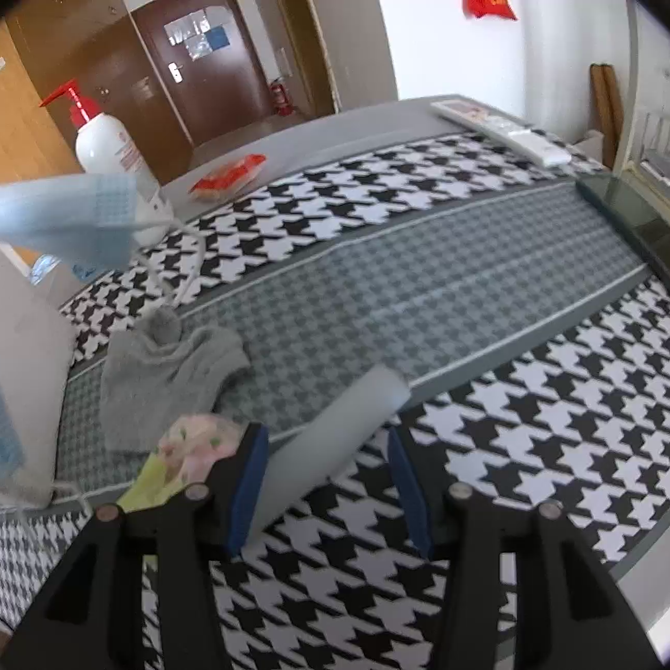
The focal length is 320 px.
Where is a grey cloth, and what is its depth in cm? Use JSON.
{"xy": [162, 373], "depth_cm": 16.3}
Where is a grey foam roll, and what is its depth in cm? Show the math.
Pixel: (325, 445)
Edges: (302, 431), (337, 470)
Apparent size = √((337 − 302)² + (470 − 431)²) = 52 px
Actual size ≈ 2.1 cm
Depth = focal length × actual size / apparent size = 320 × 2.1 / 52 = 12.9 cm
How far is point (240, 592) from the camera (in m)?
0.103
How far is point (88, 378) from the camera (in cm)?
19.3
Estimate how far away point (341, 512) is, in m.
0.115
